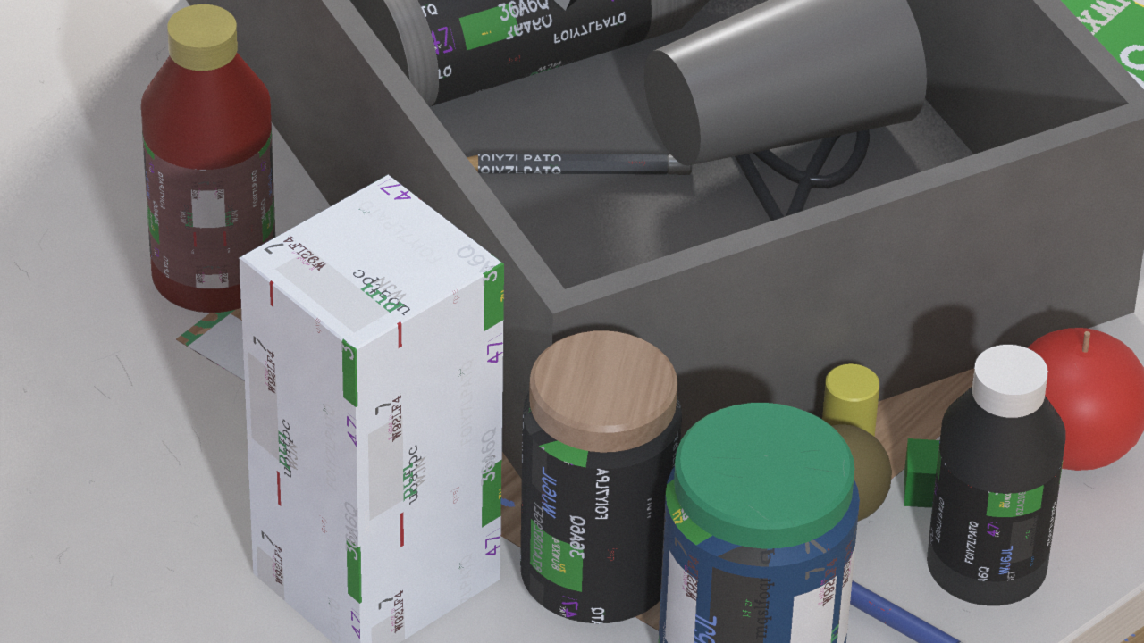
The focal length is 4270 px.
The camera sees the bottle seen at 206,162 at a depth of 1.87 m.
The camera sees the cup seen at 786,77 at a depth of 1.96 m.
The camera sees the jar seen at 597,475 at a depth of 1.73 m.
The camera sees the pencil seen at 578,163 at a depth of 2.00 m.
The camera sees the spot at pixel 869,29 at a depth of 1.97 m.
The camera sees the spot at pixel 432,609 at a depth of 1.79 m.
